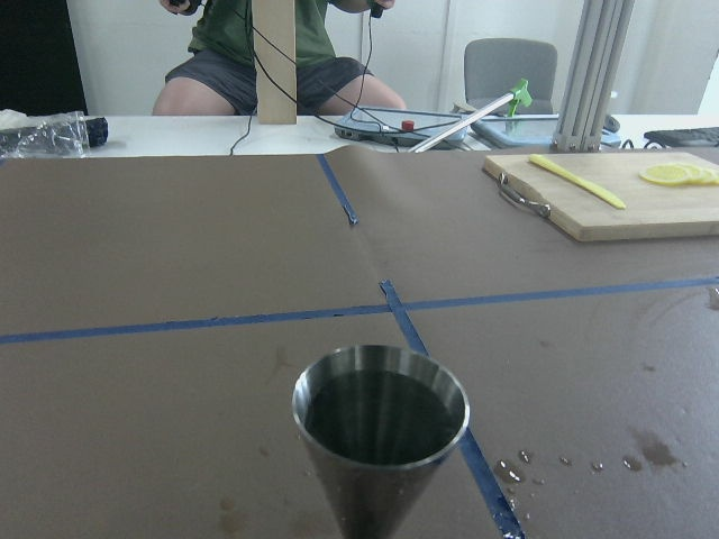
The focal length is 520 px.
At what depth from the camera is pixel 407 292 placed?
1.379ft

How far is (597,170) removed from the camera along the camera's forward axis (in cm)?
67.4

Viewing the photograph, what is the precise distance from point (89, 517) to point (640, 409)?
0.994ft

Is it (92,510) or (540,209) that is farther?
(540,209)

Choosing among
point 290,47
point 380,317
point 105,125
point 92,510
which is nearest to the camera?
point 92,510

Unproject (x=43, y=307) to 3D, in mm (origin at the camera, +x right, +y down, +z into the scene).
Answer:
(-231, 25, 381)

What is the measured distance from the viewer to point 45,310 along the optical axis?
1.236 ft

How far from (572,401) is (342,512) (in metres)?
0.21

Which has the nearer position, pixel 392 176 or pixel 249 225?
pixel 249 225

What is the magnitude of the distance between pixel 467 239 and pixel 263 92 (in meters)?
0.91

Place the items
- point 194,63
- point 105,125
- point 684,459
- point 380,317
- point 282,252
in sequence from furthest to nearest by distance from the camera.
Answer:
point 194,63 → point 105,125 → point 282,252 → point 380,317 → point 684,459

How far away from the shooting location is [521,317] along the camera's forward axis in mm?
396

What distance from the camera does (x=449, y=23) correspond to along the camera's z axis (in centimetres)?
257.4

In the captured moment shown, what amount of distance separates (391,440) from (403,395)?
1.5cm

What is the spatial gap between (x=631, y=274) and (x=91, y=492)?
44.0cm

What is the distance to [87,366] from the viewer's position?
325 mm

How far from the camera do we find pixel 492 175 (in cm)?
69.0

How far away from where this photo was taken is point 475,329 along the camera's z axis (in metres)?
0.38

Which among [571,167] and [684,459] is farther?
[571,167]

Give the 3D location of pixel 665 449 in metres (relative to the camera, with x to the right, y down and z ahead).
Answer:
(0.168, 0.097, 0.286)

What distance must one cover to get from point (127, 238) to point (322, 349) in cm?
24.6

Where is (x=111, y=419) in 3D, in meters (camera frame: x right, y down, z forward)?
(-0.137, 0.081, 0.288)

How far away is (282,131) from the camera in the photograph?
4.059 ft
